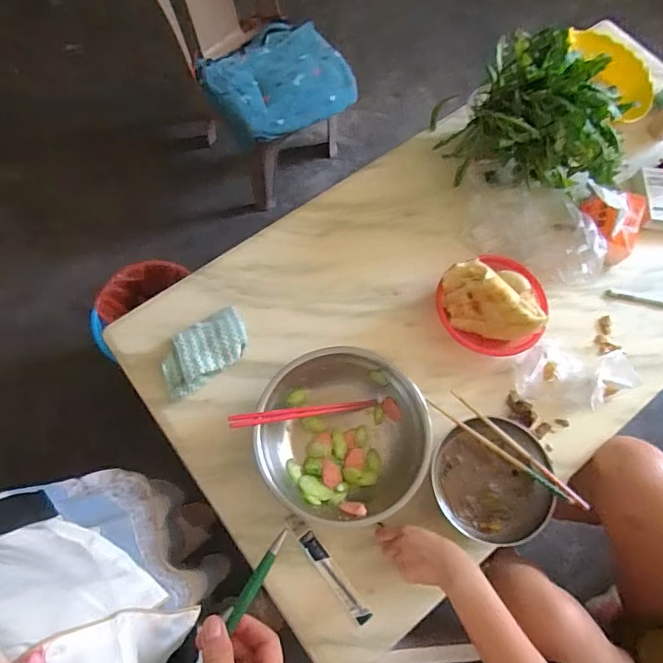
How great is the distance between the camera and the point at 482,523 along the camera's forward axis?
675mm

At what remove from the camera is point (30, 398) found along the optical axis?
1258mm

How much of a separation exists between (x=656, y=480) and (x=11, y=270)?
5.229 feet

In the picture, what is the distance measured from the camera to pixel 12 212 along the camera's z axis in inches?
55.00

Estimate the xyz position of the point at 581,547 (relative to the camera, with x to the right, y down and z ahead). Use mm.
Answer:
(620, 534, 1193)

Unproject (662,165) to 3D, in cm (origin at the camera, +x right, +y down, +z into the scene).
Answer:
(64.3, -32.3, 93.6)

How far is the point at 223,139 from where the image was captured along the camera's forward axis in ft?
5.10

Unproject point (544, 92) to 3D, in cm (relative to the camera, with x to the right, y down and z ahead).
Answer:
(33.7, -37.9, 76.2)

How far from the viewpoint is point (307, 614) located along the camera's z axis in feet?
2.18

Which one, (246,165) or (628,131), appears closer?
(628,131)

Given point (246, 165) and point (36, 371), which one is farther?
point (246, 165)

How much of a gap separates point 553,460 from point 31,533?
0.69 m

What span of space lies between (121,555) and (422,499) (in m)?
0.41

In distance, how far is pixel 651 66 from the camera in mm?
1034

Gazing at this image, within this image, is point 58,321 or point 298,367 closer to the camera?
point 298,367

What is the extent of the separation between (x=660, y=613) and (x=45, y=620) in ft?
2.96

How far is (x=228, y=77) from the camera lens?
1.20m

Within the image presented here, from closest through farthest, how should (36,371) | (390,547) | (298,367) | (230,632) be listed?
(230,632) < (390,547) < (298,367) < (36,371)

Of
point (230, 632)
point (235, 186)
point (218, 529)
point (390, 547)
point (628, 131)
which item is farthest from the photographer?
point (235, 186)

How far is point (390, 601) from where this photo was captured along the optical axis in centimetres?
66.8

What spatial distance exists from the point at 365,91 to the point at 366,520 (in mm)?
1539

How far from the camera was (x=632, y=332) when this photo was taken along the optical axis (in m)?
0.84

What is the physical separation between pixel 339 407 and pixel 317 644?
12.62 inches
